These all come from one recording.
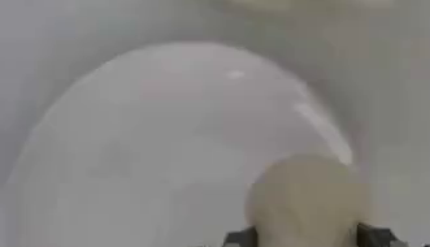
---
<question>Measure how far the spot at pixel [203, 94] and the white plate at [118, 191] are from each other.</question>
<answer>approximately 4.4 inches</answer>
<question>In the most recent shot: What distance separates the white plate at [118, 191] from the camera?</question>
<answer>approximately 15.0 inches</answer>
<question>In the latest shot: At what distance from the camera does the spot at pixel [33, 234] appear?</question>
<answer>approximately 14.2 inches</answer>
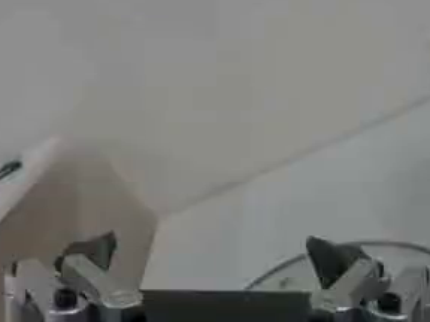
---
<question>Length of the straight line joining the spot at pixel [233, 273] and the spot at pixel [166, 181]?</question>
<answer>approximately 9.8 inches</answer>
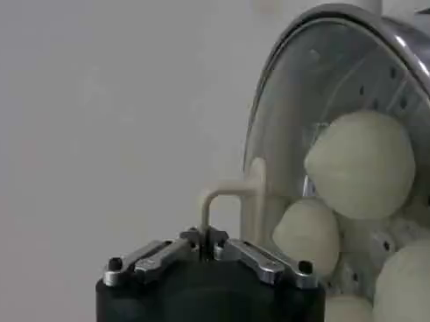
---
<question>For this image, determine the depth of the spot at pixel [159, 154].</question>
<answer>approximately 20.1 inches</answer>
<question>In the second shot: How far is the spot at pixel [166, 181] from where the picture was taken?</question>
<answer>approximately 32.0 inches</answer>
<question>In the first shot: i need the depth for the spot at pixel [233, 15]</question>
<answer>approximately 16.1 inches</answer>
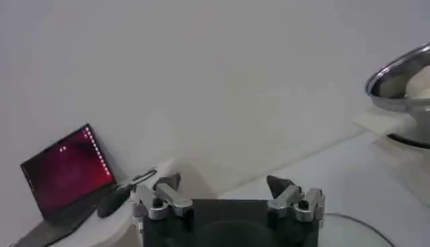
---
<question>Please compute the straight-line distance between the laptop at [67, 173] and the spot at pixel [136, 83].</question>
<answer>approximately 17.3 inches</answer>
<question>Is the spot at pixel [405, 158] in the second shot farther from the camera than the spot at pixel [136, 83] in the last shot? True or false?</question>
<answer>false</answer>
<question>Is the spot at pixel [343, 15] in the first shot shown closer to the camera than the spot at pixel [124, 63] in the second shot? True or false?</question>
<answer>true</answer>
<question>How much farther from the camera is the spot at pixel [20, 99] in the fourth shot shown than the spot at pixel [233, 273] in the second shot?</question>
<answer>7.7 inches</answer>
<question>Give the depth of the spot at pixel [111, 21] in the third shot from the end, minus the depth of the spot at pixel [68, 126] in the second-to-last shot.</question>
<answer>8.6 inches</answer>
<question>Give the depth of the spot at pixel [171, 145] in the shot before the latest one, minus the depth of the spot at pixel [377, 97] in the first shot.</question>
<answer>3.1 inches</answer>
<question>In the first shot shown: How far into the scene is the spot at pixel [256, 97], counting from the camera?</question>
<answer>approximately 15.5 inches</answer>
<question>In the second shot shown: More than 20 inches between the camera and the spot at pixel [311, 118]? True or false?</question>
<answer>true</answer>
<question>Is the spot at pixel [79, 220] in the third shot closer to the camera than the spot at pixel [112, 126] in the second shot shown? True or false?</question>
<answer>true</answer>
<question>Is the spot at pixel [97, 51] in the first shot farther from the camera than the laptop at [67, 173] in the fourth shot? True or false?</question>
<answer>false</answer>
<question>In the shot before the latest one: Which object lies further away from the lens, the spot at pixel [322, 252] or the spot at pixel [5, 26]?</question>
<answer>the spot at pixel [5, 26]</answer>
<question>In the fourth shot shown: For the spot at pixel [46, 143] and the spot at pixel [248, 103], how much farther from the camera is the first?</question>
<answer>approximately 5.5 inches</answer>
